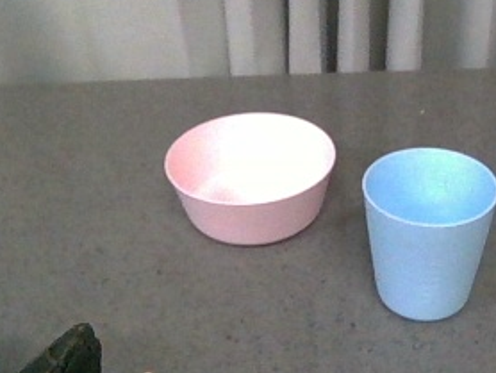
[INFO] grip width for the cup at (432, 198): 6.5 cm
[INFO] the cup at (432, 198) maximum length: 10.4 cm
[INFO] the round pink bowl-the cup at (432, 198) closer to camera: the cup
